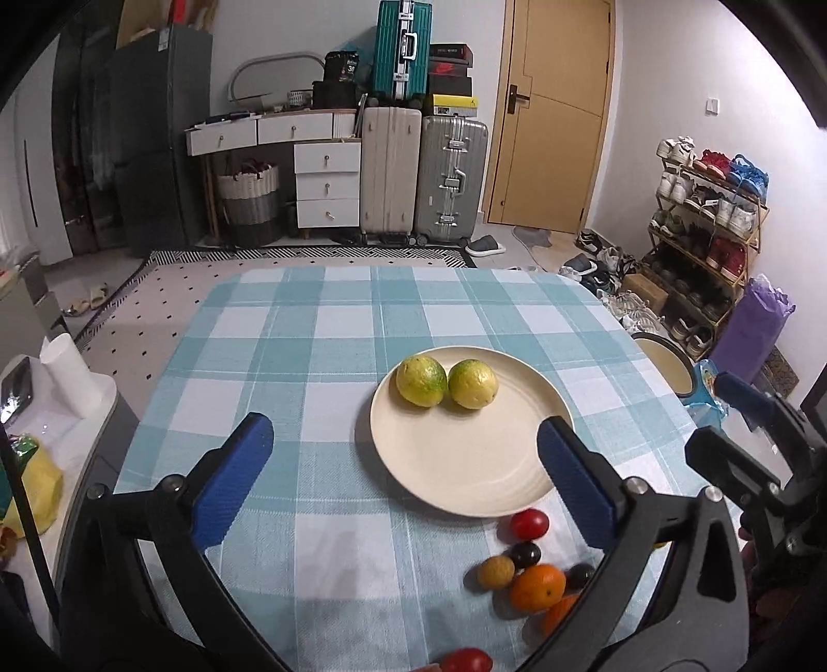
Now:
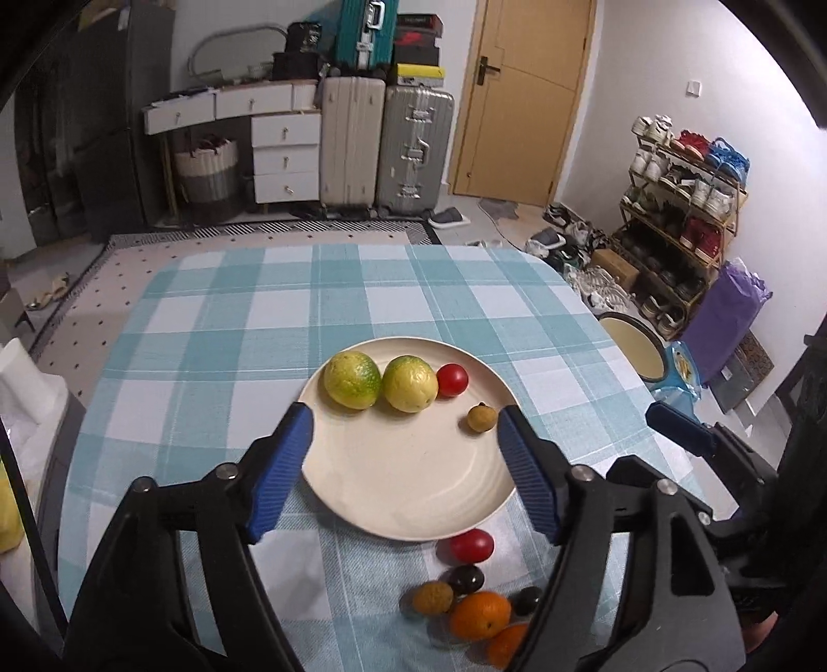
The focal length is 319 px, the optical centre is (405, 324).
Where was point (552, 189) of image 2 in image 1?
[583, 216]
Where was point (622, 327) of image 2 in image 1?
[653, 346]
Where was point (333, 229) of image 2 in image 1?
[374, 255]
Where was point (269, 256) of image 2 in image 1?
[330, 274]
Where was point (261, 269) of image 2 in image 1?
[324, 285]
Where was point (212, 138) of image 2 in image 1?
[254, 162]
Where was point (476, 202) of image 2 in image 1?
[510, 230]
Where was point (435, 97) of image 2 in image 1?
[470, 127]
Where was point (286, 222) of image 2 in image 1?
[327, 247]
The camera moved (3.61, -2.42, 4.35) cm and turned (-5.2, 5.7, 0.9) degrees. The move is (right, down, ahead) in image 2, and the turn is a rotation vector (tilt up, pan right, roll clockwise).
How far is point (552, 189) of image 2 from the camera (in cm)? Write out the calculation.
Same point in image 1: (583, 216)
Lens distortion: too large to triangulate
Depth ≈ 232.2 cm
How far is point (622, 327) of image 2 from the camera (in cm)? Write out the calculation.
Same point in image 1: (653, 346)
Lens distortion: too large to triangulate
Depth ≈ 85.2 cm
